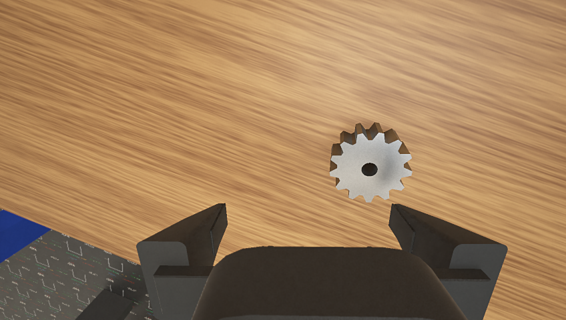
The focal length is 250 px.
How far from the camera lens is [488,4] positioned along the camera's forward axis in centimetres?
12.9

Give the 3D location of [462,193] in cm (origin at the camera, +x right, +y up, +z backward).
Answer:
(12.8, -2.4, -17.6)

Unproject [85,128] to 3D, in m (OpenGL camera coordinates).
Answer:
(-0.176, 0.028, -0.220)

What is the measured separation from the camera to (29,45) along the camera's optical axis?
0.195 m

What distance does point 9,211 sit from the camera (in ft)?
0.991

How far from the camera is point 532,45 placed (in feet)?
0.434

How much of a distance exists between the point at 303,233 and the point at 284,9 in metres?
0.174

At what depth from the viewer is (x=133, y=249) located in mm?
285

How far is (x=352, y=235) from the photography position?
212 mm

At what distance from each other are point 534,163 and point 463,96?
0.215 ft

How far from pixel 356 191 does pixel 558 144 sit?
0.123 meters

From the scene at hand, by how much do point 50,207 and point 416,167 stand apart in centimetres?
37.8

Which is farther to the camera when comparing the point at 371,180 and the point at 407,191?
the point at 407,191

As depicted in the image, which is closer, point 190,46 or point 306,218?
point 190,46

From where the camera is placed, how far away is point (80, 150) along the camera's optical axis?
23.3 cm

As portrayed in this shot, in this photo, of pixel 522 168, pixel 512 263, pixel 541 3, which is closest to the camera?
pixel 541 3

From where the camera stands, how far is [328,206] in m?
0.204
